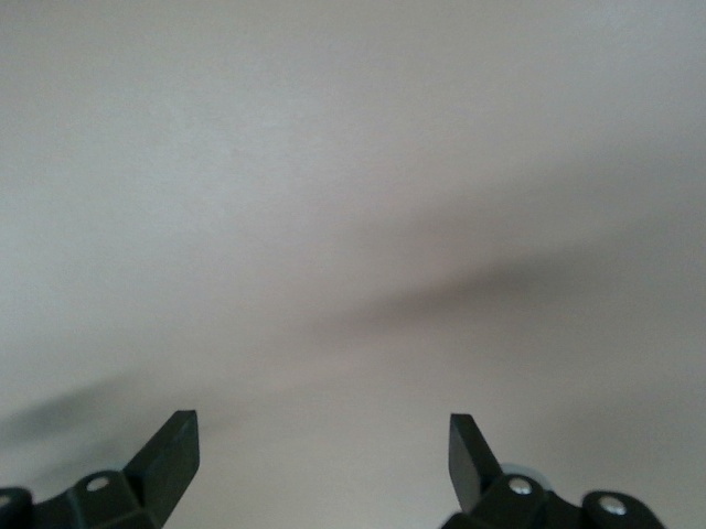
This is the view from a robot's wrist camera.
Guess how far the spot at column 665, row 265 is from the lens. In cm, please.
36.4 cm
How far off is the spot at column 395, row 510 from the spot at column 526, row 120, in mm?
390 mm
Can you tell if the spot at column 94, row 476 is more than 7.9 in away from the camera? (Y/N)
N
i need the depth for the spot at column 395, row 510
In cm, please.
43.1 cm
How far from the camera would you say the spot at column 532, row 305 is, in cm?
37.8 cm
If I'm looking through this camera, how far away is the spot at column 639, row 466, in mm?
405 mm
